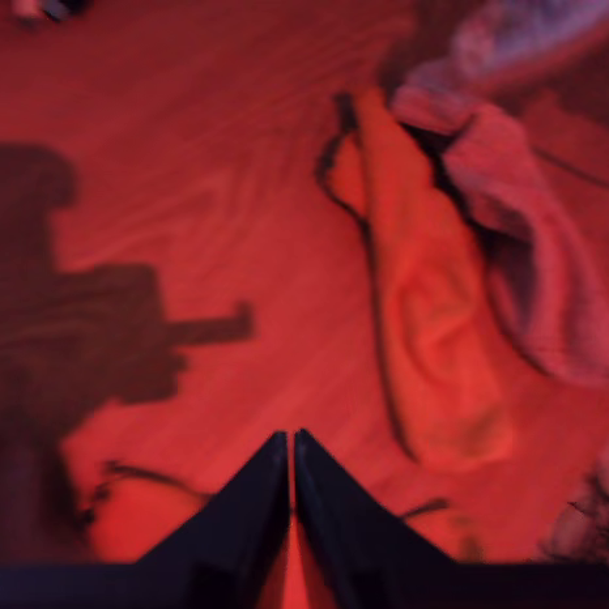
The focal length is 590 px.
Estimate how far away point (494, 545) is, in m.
0.349
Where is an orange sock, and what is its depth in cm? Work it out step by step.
Location: (446, 392)
Opposite edges: (366, 91), (475, 465)
Size in pixels = sqrt((475 - 366)^2 + (465 - 91)^2) = 390 px
Real size ≈ 22.2 cm
Distance from the camera = focal length * real size / size in pixels = 590 * 22.2 / 390 = 33.6 cm
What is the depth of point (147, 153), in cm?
32.6
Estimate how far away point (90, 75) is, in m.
0.323
